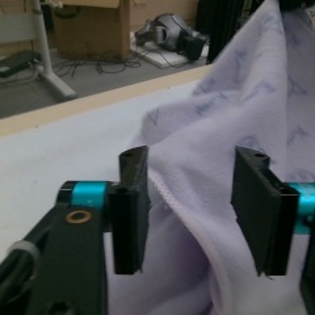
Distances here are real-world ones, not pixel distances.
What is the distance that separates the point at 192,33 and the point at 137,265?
2544 millimetres

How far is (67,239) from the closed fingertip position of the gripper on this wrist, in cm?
6.2

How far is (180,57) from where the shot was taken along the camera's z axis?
2346mm

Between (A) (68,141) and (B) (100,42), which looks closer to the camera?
(A) (68,141)

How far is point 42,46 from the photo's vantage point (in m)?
1.77

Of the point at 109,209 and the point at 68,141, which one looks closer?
the point at 109,209

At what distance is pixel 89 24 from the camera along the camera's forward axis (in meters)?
2.08

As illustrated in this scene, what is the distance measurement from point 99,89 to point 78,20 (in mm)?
608

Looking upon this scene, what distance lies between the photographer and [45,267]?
54 mm

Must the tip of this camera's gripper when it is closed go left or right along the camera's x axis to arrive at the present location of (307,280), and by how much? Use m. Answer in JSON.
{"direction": "right", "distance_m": 0.025}

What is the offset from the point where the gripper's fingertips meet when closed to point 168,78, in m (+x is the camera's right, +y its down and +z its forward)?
(0.008, -0.149, 0.395)

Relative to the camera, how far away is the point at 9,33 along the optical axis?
65.88 inches

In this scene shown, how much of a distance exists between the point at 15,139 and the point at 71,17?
80.83 inches

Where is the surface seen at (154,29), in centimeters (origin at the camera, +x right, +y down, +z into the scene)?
(-2.6, -107.3, 238.3)

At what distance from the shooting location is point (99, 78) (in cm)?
201.9

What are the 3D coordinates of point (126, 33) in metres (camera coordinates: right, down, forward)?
(-0.237, -0.957, 2.199)

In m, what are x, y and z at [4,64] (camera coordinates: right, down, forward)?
(-1.067, -0.646, 2.004)

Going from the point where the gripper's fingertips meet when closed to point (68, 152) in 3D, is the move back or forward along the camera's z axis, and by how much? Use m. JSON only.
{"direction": "forward", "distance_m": 0.188}

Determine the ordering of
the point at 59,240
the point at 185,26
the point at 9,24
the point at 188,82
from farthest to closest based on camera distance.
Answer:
the point at 185,26 → the point at 9,24 → the point at 188,82 → the point at 59,240

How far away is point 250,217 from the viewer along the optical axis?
85mm

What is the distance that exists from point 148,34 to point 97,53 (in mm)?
498

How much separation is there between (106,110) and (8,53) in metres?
2.14

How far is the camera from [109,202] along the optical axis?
0.07 meters

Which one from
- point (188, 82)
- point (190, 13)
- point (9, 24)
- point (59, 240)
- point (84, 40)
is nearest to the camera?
point (59, 240)

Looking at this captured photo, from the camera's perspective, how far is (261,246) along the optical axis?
0.08m

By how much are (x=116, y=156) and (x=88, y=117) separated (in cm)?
8.9

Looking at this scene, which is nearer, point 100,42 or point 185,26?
point 100,42
